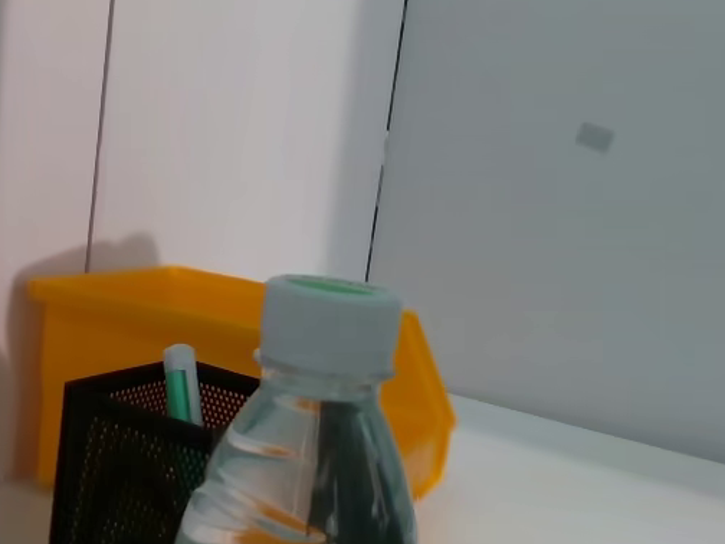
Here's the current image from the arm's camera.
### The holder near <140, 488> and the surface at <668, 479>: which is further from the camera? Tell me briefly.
My answer is the surface at <668, 479>.

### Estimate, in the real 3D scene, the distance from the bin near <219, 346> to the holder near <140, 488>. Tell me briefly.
I get 0.131 m.

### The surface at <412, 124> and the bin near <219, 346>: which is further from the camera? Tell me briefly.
The surface at <412, 124> sits farther back.

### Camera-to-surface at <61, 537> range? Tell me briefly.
0.338 m, roughly.

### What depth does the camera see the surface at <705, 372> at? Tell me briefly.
I'd say 0.802 m.

